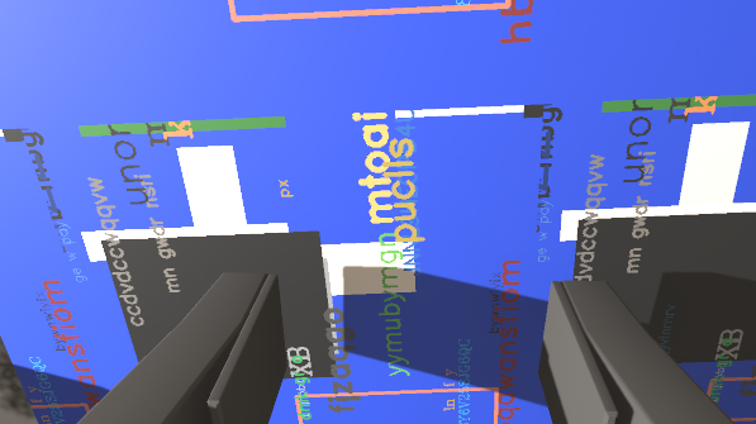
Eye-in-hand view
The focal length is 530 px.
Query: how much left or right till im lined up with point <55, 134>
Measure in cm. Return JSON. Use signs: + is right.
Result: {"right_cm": -7.3}
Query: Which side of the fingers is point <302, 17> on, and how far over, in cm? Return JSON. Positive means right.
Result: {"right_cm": -2.1}
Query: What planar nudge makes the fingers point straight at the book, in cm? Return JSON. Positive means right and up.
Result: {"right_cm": -0.1, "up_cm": 2.7}
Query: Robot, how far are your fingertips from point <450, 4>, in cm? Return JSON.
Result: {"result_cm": 6.4}
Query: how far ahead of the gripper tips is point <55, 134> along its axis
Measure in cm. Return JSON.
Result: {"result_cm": 1.2}
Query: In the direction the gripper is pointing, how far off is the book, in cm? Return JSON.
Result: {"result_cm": 1.4}
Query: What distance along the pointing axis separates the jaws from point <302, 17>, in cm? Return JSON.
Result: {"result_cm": 1.4}
